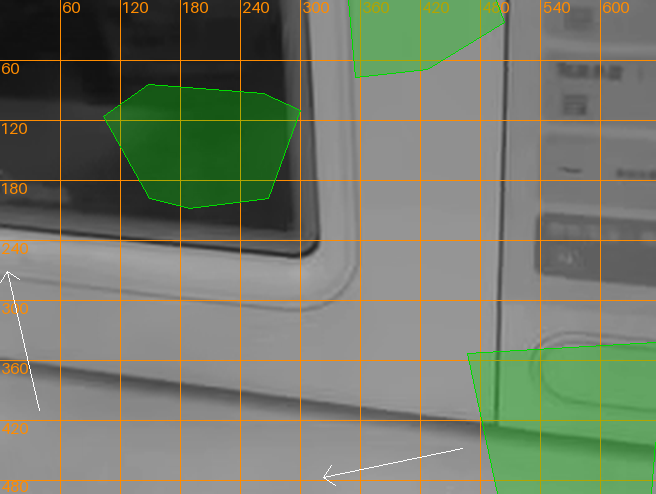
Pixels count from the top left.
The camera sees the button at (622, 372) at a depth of 0.324 metres.
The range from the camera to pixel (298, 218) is 0.340 metres.
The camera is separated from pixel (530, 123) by 0.294 metres.
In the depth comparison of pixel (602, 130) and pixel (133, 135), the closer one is pixel (602, 130).
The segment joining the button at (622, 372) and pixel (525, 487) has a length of 0.054 metres.
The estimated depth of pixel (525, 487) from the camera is 0.341 metres.
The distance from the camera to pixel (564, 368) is 0.330 metres.
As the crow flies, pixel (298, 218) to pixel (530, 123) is 0.089 metres.
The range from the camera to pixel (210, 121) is 0.336 metres.
